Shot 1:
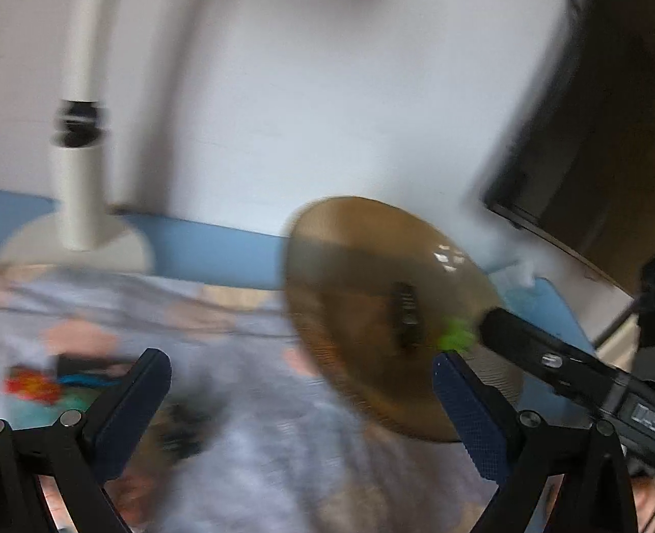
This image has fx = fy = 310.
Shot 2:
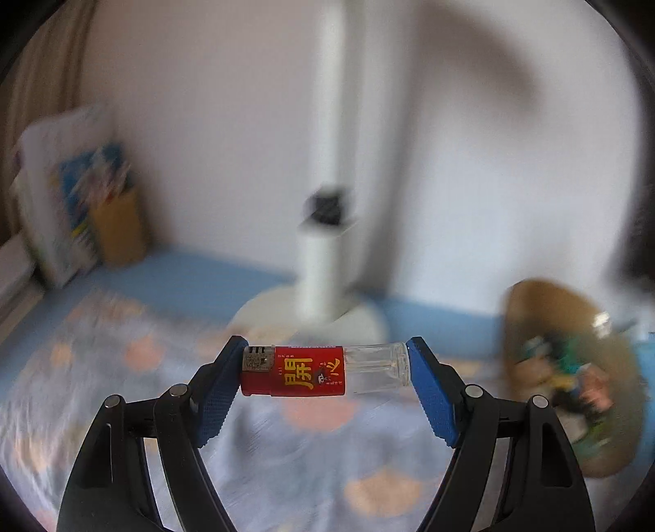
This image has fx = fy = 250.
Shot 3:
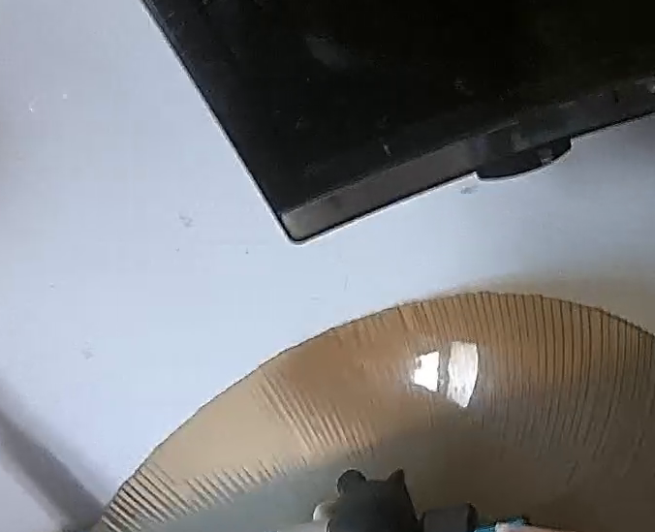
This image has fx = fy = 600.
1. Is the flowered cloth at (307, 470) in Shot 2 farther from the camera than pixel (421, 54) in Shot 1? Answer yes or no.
No.
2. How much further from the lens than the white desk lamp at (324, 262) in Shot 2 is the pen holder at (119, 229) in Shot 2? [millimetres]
91
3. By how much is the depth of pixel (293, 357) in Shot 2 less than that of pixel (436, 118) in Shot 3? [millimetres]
36
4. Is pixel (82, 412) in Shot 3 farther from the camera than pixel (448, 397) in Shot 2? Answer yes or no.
Yes.
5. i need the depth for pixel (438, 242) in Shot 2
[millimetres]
280
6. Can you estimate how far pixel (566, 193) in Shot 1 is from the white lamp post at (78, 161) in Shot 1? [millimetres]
469
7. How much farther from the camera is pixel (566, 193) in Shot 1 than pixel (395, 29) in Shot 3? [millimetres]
141
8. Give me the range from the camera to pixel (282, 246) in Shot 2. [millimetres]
345
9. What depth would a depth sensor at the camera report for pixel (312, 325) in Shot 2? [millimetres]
256
